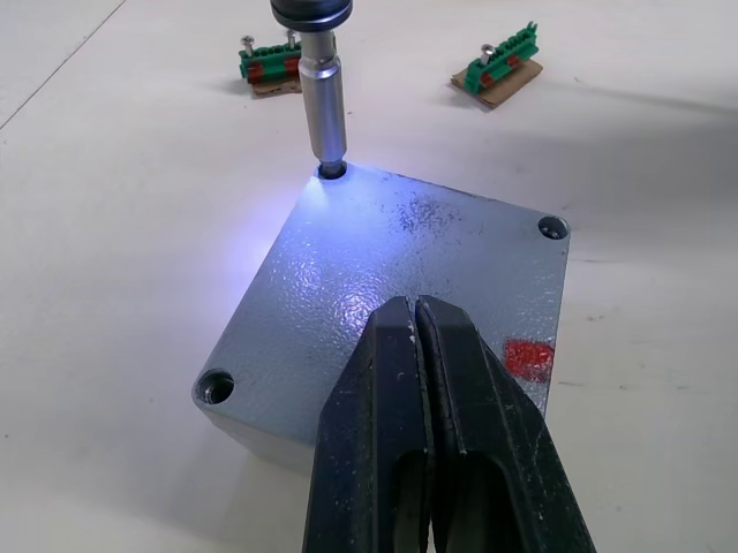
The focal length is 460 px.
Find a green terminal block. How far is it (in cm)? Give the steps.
Pixel: (519, 48)
Endpoints: (464, 85), (536, 37)
Size in pixels = sqrt((536 - 464)^2 + (85 - 37)^2) = 87 px
Physical size: about 4.5 cm
Distance from the camera = focal length * physical size / size in pixels = 460 * 4.5 / 87 = 23.8 cm
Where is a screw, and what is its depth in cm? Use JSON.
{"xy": [488, 51], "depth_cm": 21.2}
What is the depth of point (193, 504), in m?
0.132
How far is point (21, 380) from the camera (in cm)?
14.9
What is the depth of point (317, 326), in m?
0.108
